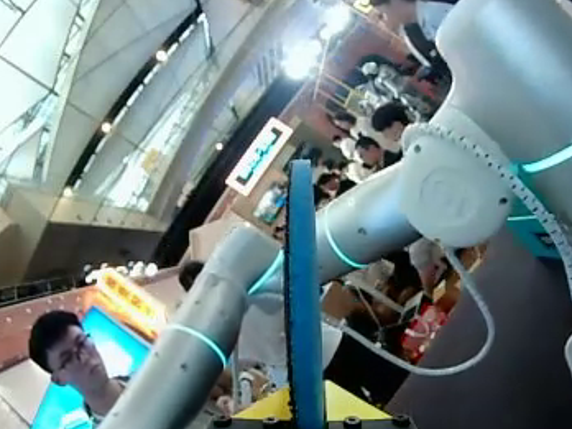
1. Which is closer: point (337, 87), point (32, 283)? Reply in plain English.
That would be point (32, 283).
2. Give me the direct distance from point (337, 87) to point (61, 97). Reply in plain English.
502 cm or so.
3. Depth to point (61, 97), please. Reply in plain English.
Somewhere near 420 cm.
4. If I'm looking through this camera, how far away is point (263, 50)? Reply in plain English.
Around 650 cm.
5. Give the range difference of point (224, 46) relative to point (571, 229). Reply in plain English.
Close to 610 cm.
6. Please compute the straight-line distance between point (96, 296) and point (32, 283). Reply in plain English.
Somewhere around 140 cm.
